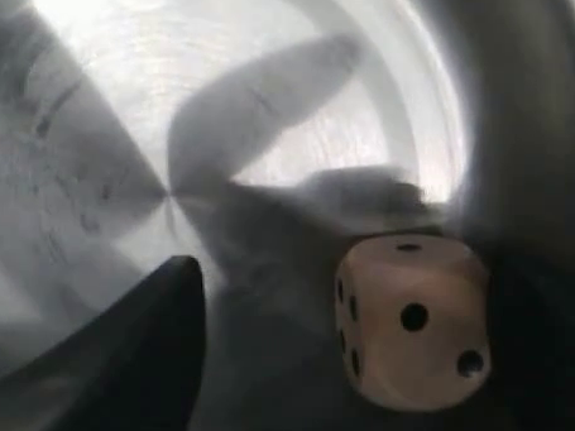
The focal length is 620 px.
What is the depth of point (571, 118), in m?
0.116
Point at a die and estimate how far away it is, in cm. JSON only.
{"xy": [407, 291], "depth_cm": 11.9}
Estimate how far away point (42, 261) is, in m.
0.143
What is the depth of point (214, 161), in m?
0.146
